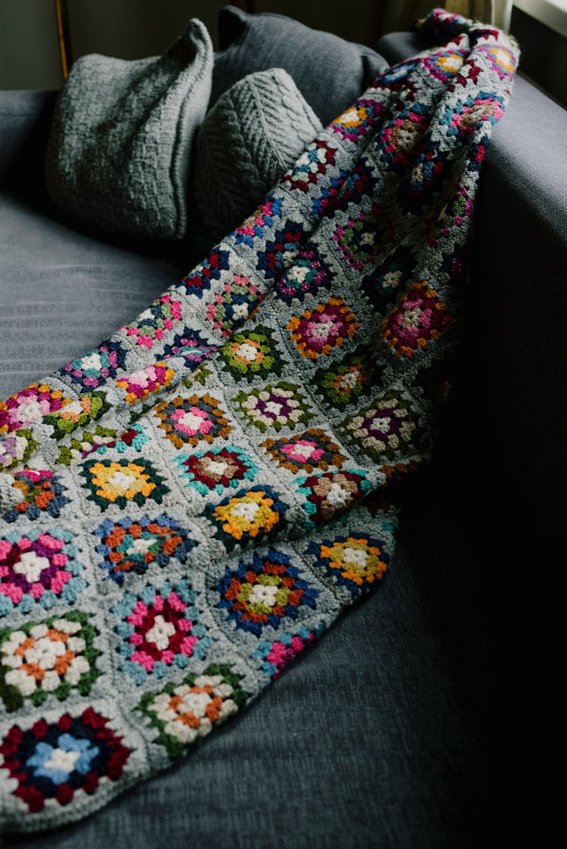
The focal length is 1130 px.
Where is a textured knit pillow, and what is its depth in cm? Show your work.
Pixel: (131, 137)
Opposite edges: (91, 224), (193, 19)
Span in pixels = sqrt((193 - 91)**2 + (224 - 19)**2) = 229 px
True span ~ 50.0 cm
Depth = focal length * true span / span in pixels = 1130 * 50.0 / 229 = 246.7 cm
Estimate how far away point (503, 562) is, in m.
1.871
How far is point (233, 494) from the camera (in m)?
1.870
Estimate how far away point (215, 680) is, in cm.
168.3
